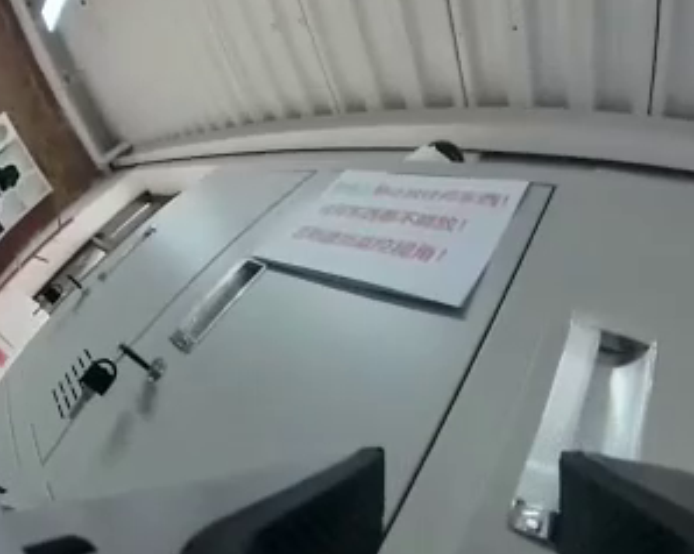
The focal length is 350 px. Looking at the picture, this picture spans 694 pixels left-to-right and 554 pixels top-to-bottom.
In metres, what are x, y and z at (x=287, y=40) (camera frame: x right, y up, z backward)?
(-0.369, 1.220, -1.717)

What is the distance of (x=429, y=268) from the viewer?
237 millimetres

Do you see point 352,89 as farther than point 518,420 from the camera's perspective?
Yes

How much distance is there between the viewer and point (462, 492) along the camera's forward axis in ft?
0.429

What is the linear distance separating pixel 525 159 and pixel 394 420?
1266 mm

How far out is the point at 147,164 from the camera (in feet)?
11.748

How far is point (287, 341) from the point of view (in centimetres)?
24.4

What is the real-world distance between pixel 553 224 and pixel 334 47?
174.7cm

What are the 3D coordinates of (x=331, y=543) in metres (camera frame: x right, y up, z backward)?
(-0.007, -0.061, -0.072)

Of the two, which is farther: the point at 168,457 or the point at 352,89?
the point at 352,89

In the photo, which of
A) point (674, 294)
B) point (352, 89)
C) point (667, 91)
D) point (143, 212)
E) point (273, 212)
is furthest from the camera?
point (143, 212)

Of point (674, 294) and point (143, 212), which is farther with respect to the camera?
point (143, 212)

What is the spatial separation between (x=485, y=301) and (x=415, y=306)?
0.148 ft

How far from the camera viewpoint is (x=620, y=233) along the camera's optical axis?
0.188 meters

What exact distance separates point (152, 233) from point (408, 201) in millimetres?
397

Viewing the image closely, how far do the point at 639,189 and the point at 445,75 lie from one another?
4.534 feet

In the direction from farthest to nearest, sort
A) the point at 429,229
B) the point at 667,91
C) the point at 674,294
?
the point at 667,91
the point at 429,229
the point at 674,294

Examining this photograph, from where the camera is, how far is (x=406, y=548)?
12.5cm

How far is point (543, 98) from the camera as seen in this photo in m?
1.133

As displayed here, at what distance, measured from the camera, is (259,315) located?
0.909ft

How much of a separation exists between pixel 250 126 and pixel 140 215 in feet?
6.868

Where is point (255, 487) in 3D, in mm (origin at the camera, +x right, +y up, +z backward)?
(-49, -100, -161)

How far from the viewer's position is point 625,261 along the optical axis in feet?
0.564
